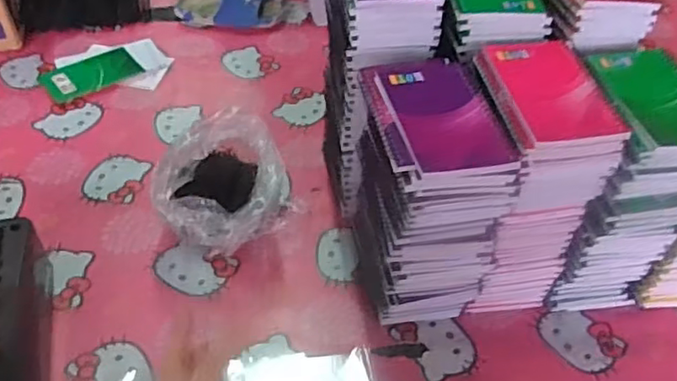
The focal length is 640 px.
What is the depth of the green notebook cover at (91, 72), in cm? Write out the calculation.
Edge pixels: (45, 91), (134, 59)
Real size: about 13.6 cm
Apparent size = sqrt((134 - 45)^2 + (91 - 59)^2) = 95 px
Distance from the camera = focal length * real size / apparent size = 640 * 13.6 / 95 = 91.6 cm
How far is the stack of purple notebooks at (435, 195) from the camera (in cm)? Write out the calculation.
Edge pixels: (436, 59), (436, 320)
Real size: about 24.9 cm
Apparent size = 320 - 59 = 261 px
Distance from the camera = focal length * real size / apparent size = 640 * 24.9 / 261 = 61.1 cm
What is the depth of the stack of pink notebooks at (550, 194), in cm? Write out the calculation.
Edge pixels: (547, 40), (540, 306)
Real size: about 26.5 cm
Apparent size = sqrt((547 - 540)^2 + (306 - 40)^2) = 266 px
Distance from the camera = focal length * real size / apparent size = 640 * 26.5 / 266 = 63.8 cm
